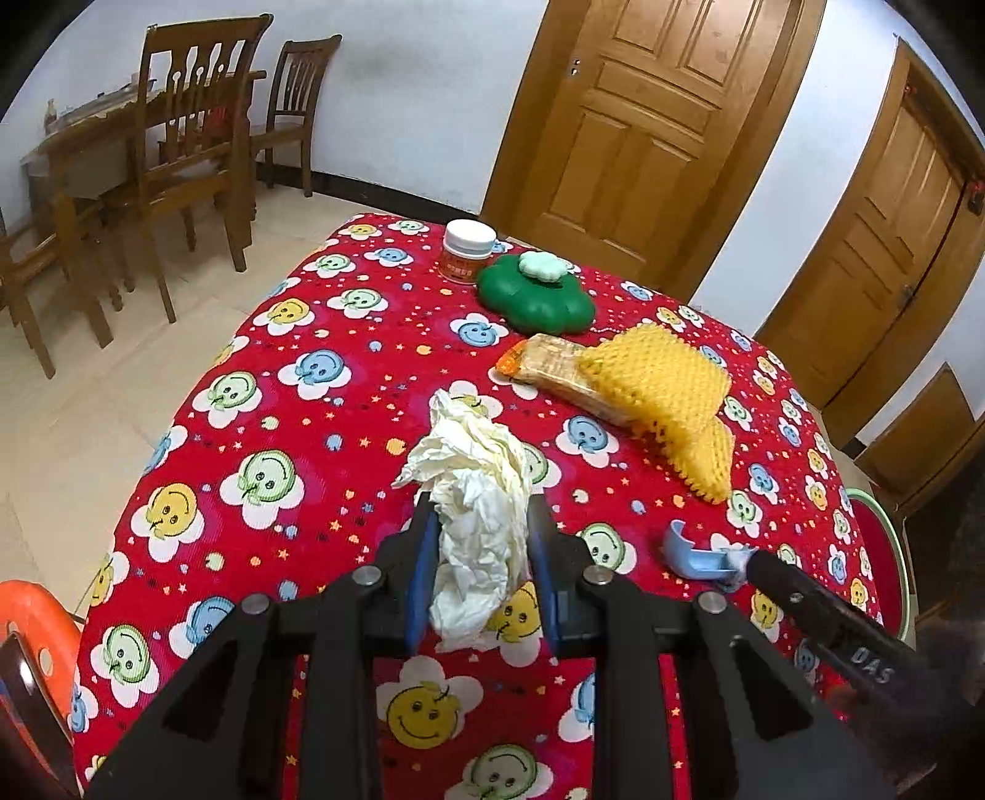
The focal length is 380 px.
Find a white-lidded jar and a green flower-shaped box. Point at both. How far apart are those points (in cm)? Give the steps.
White-lidded jar: pixel (470, 240), depth ~ 26.6 cm
Green flower-shaped box: pixel (535, 306), depth ~ 26.0 cm
Offset across the image ~ 7.2 cm
Depth offset = 26.6 - 26.0 = 0.6 cm
Distance = sqrt(offset across the image**2 + depth offset**2) = sqrt(7.2**2 + 0.6**2) = 7.2 cm
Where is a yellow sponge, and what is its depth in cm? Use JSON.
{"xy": [671, 392], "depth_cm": 19.3}
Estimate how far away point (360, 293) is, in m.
0.252
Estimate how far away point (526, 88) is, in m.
1.058
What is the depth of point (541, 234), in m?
1.663
